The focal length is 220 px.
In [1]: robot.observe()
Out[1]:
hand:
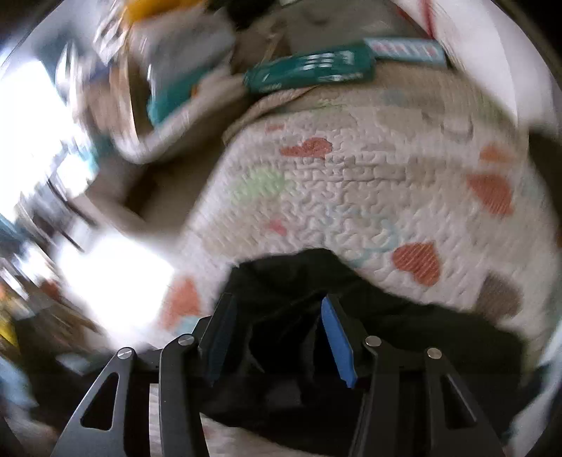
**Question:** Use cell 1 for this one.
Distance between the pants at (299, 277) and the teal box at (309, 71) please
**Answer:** A string stretched from the pants at (299, 277) to the teal box at (309, 71) would measure 45.2 cm.

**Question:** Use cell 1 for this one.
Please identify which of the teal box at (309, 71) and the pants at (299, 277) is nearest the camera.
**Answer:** Out of the teal box at (309, 71) and the pants at (299, 277), closest to the camera is the pants.

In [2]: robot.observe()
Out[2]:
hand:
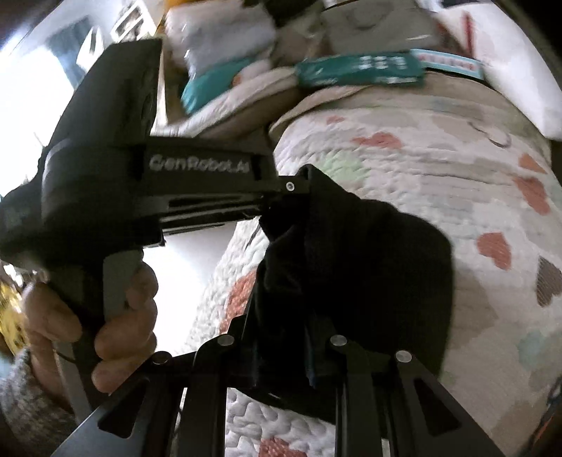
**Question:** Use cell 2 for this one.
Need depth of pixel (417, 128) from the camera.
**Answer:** The distance between the camera and pixel (417, 128) comes out to 31.2 cm.

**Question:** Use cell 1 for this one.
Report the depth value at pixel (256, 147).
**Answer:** Pixel (256, 147) has a depth from the camera of 40.6 cm.

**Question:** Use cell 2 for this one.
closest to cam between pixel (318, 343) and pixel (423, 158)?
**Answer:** For pixel (318, 343) versus pixel (423, 158), closer to the camera is pixel (318, 343).

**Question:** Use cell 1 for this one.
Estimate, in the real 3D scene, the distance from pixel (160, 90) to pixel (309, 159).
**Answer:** The distance of pixel (160, 90) from pixel (309, 159) is about 55.8 cm.

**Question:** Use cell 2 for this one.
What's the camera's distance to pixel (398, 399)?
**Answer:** Pixel (398, 399) sits 4.7 cm from the camera.

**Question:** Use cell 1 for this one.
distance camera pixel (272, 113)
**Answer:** The distance between the lens and pixel (272, 113) is 46.9 cm.

